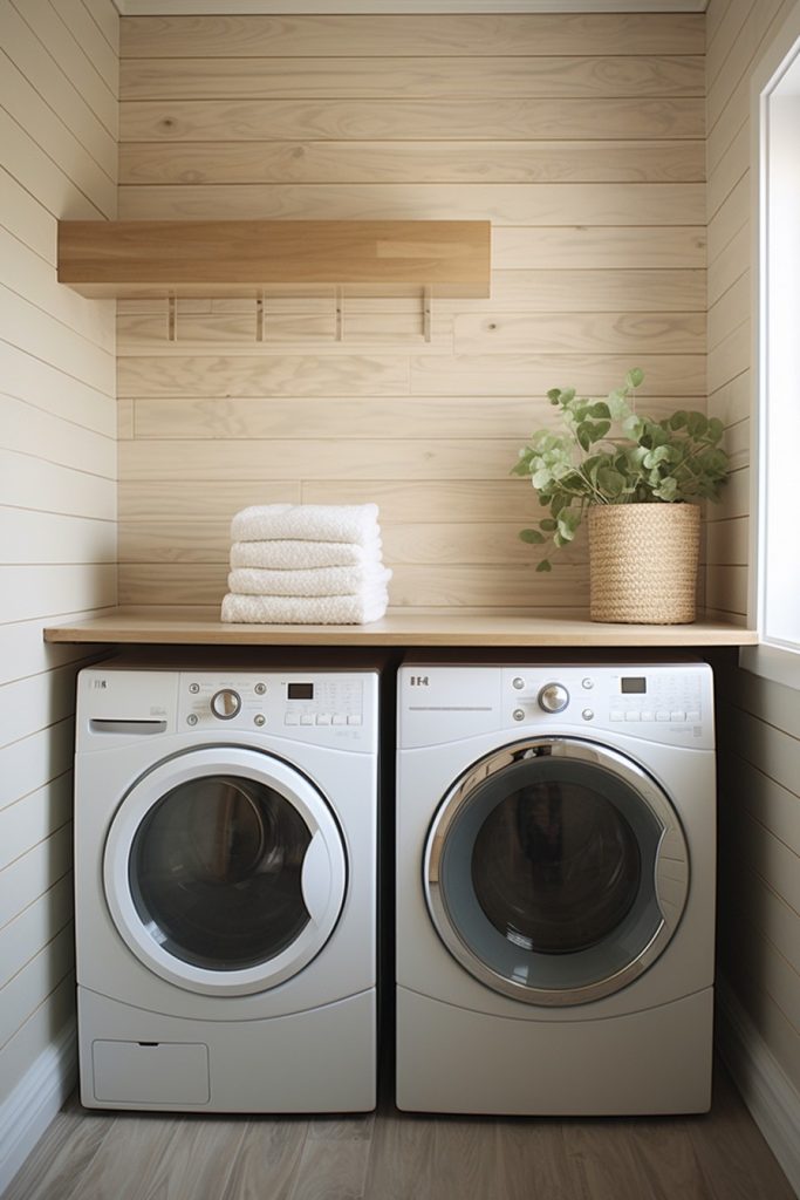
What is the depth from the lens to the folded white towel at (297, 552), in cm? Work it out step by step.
Edges: (229, 556), (382, 554)
Actual size across the view: about 30.9 cm
Size in pixels = sqrt((382 - 229)^2 + (556 - 554)^2) = 153 px
Focal length: about 950 px
Depth = focal length * actual size / size in pixels = 950 * 30.9 / 153 = 191.9 cm
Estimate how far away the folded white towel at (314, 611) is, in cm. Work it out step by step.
Edges: (221, 611), (387, 607)
Actual size across the view: about 33.7 cm
Size in pixels = sqrt((387 - 221)^2 + (611 - 607)^2) = 166 px
Depth = focal length * actual size / size in pixels = 950 * 33.7 / 166 = 192.9 cm
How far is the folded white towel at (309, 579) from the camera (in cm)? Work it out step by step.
Edges: (228, 584), (390, 580)
Actual size across the view: about 32.7 cm
Size in pixels = sqrt((390 - 228)^2 + (584 - 580)^2) = 162 px
Depth = focal length * actual size / size in pixels = 950 * 32.7 / 162 = 191.8 cm
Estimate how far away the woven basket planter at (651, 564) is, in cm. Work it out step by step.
Edges: (643, 503), (643, 624)
Actual size across the view: about 25.0 cm
Size in pixels = 624 - 503 = 121 px
Depth = focal length * actual size / size in pixels = 950 * 25.0 / 121 = 196.3 cm
